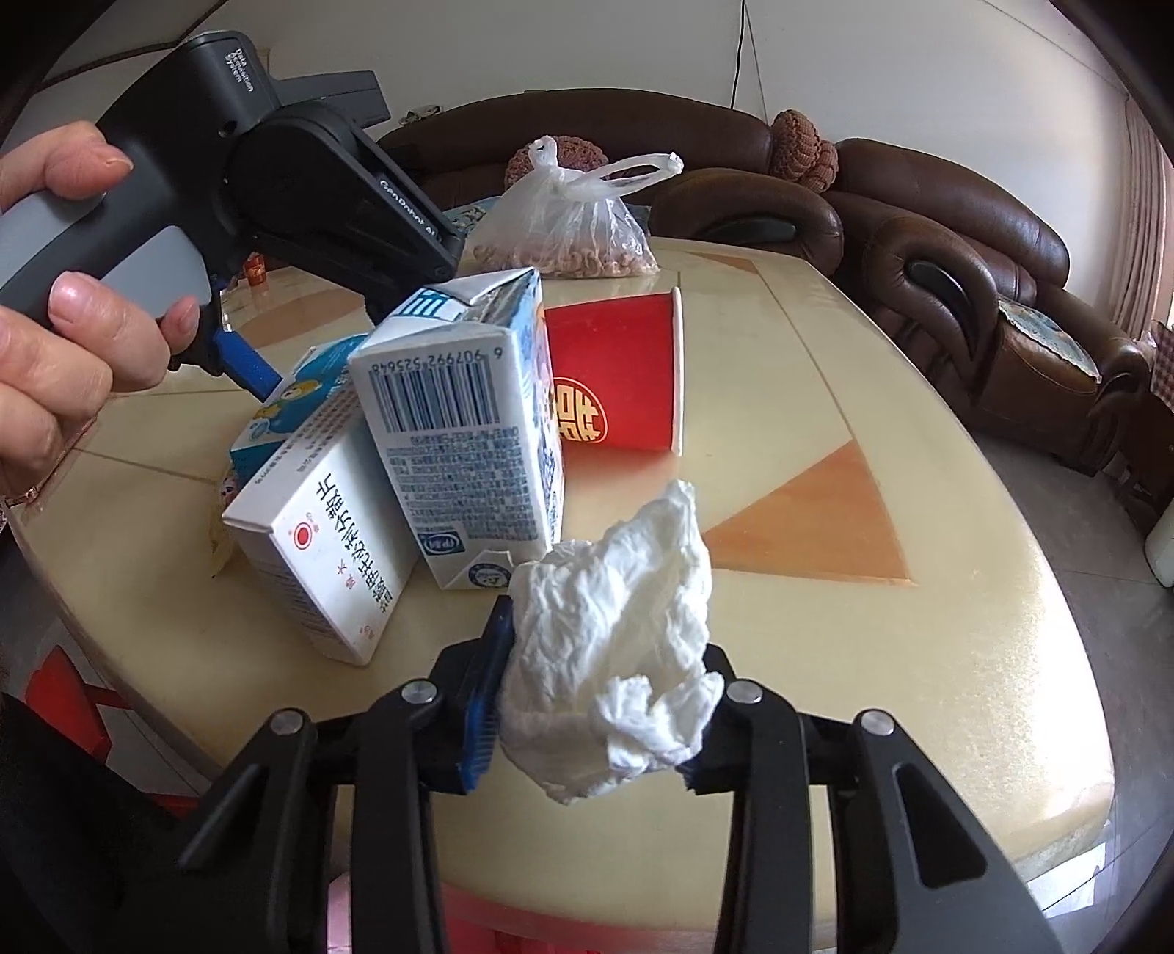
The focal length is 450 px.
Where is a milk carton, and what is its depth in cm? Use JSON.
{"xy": [469, 417], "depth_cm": 10.0}
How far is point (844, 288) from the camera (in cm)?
101.7
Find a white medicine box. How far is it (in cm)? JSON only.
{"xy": [322, 544], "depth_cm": 9.8}
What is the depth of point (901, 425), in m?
0.225
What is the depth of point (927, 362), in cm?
97.3
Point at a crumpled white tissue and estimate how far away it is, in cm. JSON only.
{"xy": [623, 639], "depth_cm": 8.0}
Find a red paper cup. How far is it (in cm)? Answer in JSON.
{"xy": [616, 381], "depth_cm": 16.5}
